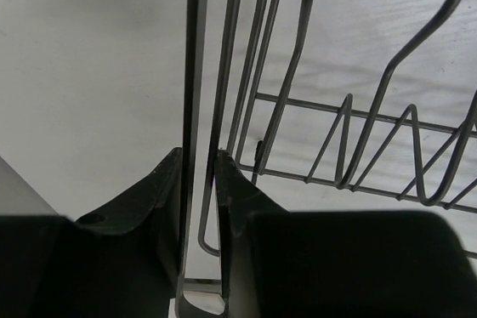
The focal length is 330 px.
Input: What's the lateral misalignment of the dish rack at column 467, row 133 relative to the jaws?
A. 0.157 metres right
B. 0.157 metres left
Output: A. 0.157 metres right
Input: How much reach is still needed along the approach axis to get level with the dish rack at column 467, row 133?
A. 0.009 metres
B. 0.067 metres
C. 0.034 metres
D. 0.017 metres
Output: C. 0.034 metres
